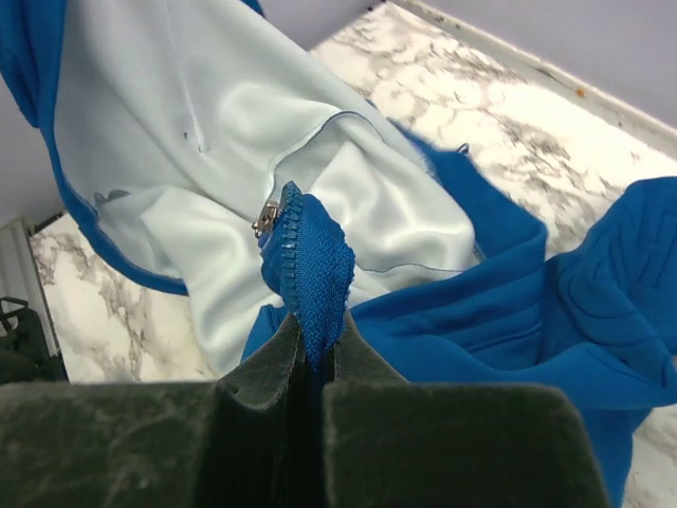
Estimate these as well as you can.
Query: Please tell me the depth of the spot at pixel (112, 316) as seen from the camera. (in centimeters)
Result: around 52.4 cm
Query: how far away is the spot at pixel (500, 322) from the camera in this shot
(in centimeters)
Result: around 35.7 cm
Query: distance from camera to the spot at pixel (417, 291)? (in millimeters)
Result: around 351 mm
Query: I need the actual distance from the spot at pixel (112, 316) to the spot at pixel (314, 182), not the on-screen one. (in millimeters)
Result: around 337 mm
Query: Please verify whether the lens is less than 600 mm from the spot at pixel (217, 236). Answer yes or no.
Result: yes
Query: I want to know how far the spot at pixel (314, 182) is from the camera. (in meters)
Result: around 0.376 m
